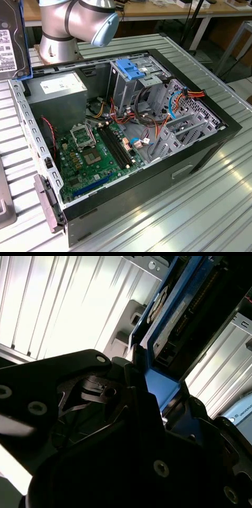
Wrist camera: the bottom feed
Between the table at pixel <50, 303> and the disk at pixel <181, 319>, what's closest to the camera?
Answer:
That's the disk.
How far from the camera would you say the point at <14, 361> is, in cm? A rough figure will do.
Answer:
Depth: 54 centimeters.
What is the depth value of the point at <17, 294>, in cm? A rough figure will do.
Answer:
The camera is 45 centimeters from the point at <17, 294>.
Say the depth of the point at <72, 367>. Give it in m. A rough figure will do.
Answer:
I'd say 0.10 meters.
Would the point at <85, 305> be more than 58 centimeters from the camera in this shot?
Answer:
No
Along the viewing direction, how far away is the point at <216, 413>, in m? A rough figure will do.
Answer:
About 0.57 meters.
